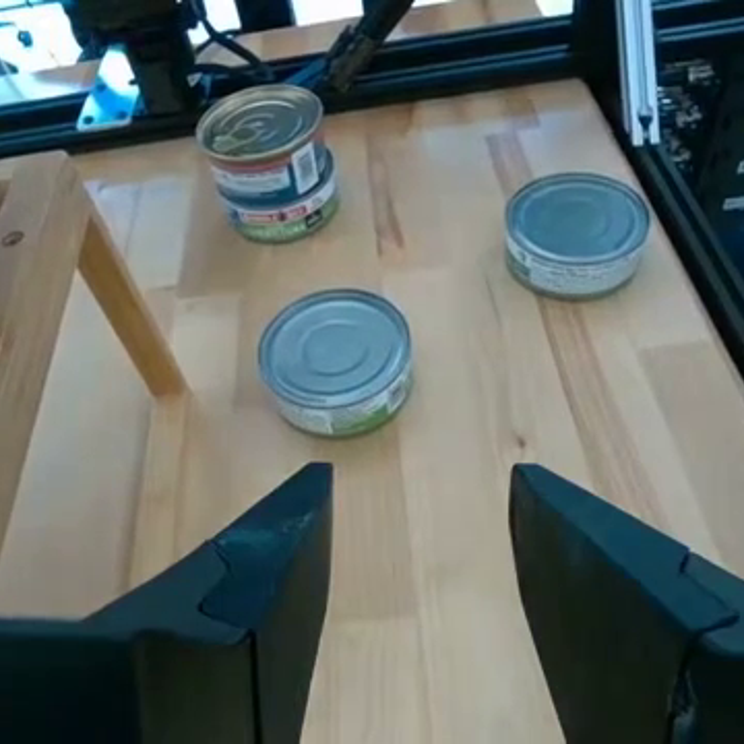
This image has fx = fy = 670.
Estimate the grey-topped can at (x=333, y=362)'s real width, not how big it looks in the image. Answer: about 8.5 centimetres
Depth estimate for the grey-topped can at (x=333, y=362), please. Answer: about 36.5 centimetres
